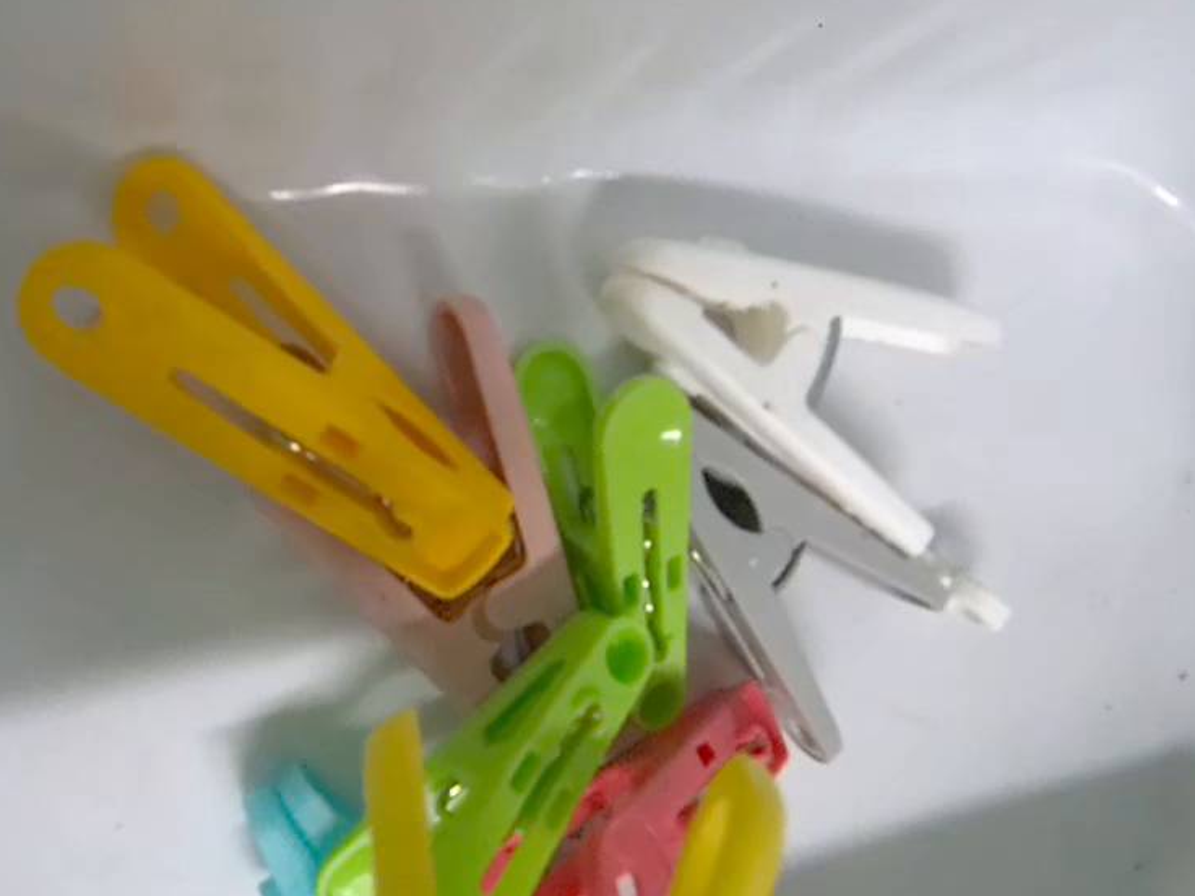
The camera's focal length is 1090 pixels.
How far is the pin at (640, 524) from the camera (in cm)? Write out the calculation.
Physical size ≈ 1.7 cm
Opposite edges: (564, 546), (689, 511)
Apparent size = √((689 − 564)² + (546 − 511)²) = 130 px
Distance from the camera = focal length × physical size ÷ apparent size = 1090 × 1.7 ÷ 130 = 14.3 cm
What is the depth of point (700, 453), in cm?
14.9
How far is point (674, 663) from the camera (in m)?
0.147
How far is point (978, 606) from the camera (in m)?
0.174
